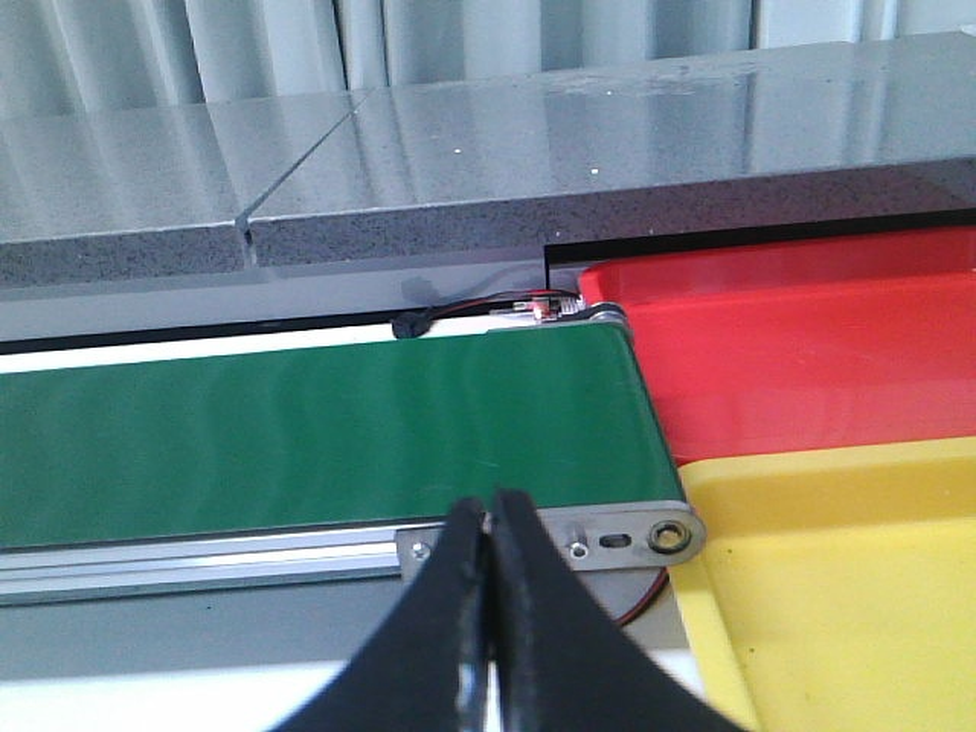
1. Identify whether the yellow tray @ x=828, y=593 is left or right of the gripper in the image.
Relative to the end effector, the yellow tray falls on the right.
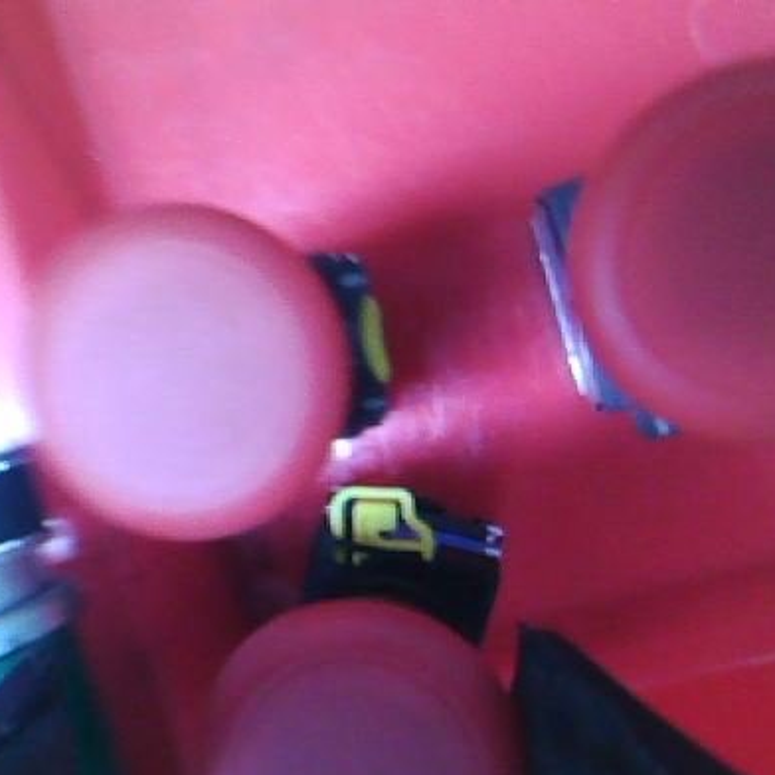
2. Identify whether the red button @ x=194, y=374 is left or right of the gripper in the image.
Relative to the end effector, the red button @ x=194, y=374 falls on the left.
